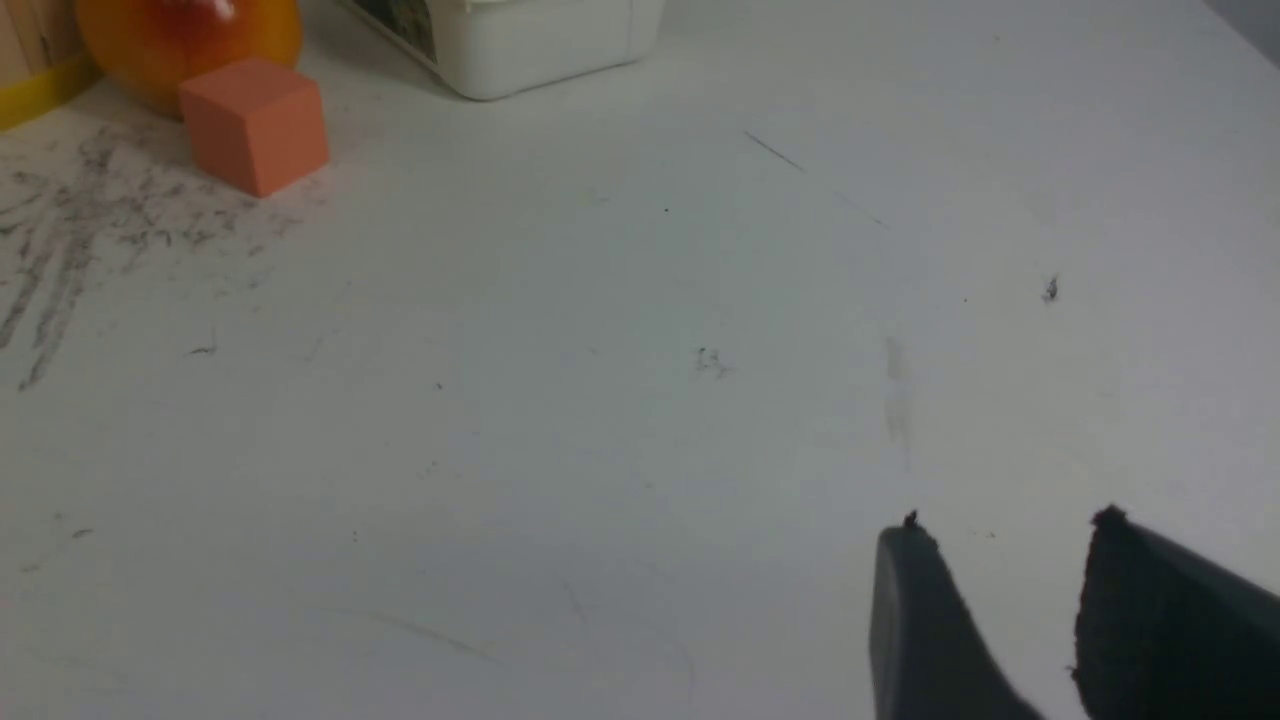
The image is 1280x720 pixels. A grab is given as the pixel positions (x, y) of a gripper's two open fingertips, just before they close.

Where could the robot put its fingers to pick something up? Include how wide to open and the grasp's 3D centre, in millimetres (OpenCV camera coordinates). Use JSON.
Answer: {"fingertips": [[191, 180], [327, 116]], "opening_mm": 68, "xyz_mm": [-162, -94, 373]}

